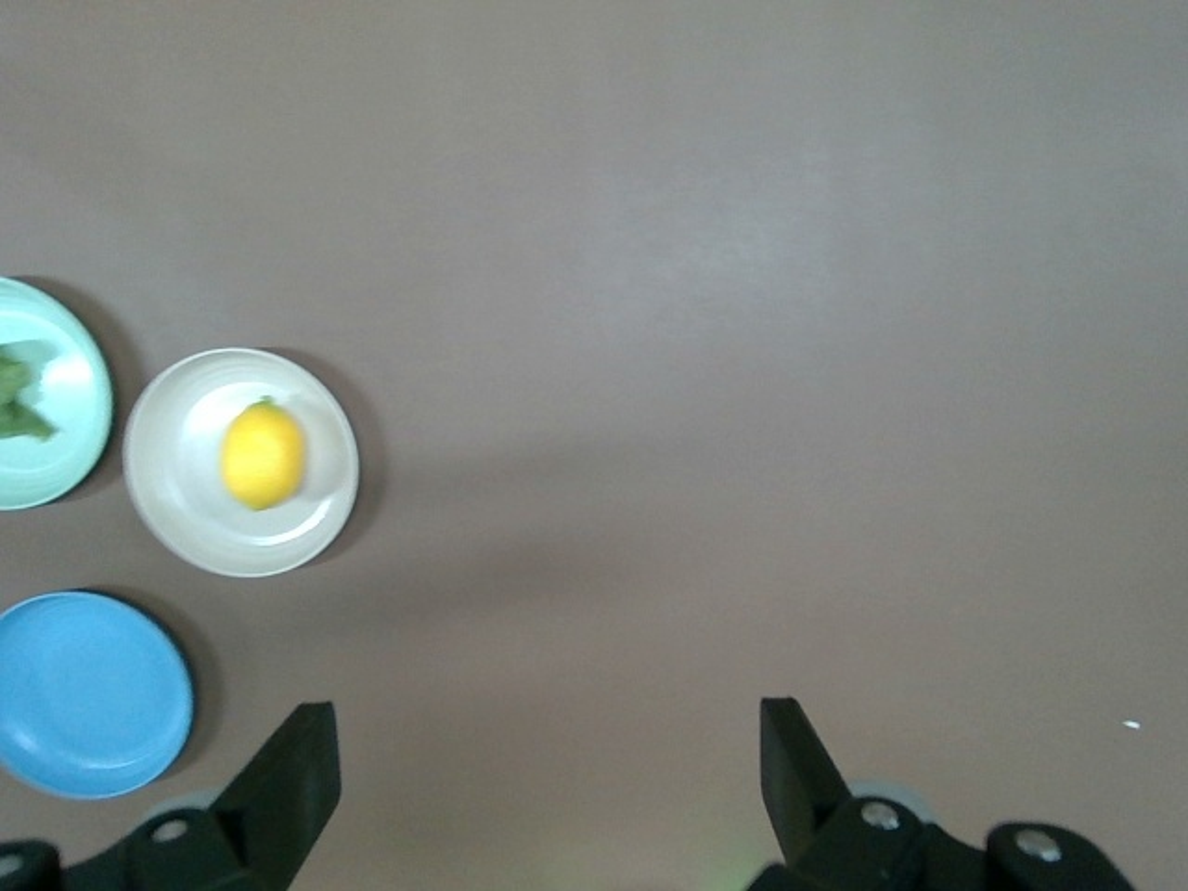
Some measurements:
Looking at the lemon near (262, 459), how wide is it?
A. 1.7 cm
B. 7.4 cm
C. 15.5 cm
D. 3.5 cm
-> B.
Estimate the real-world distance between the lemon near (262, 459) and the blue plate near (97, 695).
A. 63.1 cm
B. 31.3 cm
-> B.
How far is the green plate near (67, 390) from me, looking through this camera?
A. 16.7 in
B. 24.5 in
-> B.
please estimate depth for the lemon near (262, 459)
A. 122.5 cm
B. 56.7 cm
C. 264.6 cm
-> B.
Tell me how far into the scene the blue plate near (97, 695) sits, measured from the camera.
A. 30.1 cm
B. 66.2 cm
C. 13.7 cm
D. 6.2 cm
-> B.
